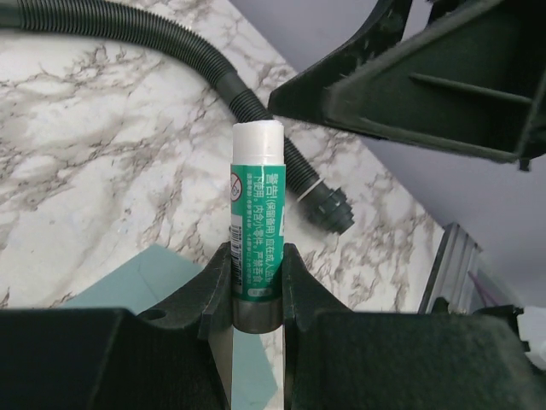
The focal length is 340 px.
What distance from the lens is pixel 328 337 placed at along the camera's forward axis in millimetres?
33

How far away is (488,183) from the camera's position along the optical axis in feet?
2.11

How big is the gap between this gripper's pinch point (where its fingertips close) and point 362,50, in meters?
0.13

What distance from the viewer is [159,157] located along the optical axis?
43.7 cm

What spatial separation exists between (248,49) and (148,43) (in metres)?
0.20

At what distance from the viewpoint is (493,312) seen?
1.503 feet

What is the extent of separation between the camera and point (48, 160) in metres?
0.36

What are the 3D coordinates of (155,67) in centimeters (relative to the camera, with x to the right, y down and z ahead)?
(-18.1, -21.2, 50.0)

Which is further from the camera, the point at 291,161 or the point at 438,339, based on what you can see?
the point at 291,161

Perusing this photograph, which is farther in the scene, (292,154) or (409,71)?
(292,154)

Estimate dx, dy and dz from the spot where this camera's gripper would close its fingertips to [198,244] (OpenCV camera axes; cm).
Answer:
(-8.9, 2.5, 26.5)

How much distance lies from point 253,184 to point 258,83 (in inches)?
21.41

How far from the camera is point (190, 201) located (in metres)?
0.43

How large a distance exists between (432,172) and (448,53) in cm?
61.4

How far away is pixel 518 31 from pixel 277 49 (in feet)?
2.07

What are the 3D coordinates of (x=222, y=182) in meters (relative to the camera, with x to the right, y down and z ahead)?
(-0.076, -0.038, 0.472)

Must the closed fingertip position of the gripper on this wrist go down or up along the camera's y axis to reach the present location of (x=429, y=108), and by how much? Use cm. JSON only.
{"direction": "up", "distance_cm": 5.8}

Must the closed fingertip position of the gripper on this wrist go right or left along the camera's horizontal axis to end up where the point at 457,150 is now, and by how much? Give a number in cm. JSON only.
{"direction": "right", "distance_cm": 8.0}

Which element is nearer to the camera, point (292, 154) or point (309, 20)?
point (292, 154)

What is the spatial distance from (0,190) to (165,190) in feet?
0.54

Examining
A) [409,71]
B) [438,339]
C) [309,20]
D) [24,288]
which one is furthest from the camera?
[309,20]

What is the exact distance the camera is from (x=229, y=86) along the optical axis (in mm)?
513

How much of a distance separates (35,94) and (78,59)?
0.08 metres

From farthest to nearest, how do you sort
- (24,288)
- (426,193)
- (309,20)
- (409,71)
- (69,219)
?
(426,193) → (309,20) → (69,219) → (24,288) → (409,71)

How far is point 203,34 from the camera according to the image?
58.8cm

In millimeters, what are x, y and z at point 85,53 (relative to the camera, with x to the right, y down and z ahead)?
(-258, -211, 448)

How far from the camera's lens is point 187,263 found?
0.40m
